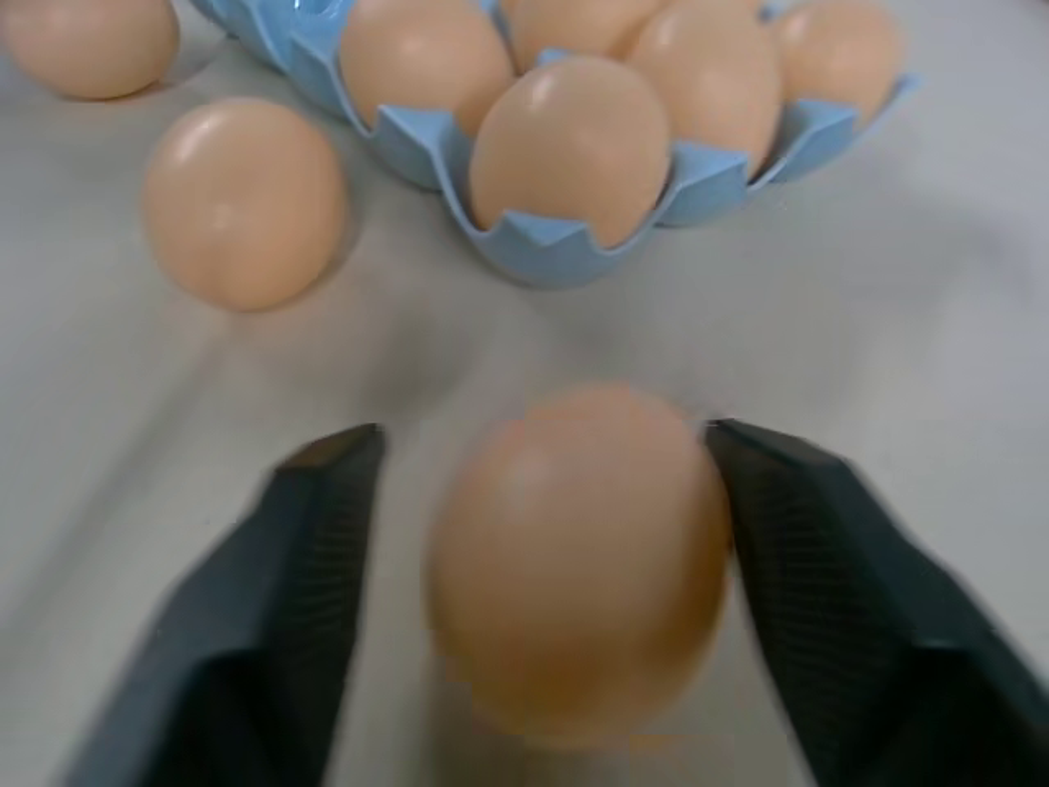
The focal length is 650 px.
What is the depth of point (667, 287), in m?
0.15
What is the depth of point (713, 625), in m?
0.08
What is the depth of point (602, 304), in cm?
14.8
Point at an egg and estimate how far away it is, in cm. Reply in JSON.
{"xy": [581, 540], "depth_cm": 7.7}
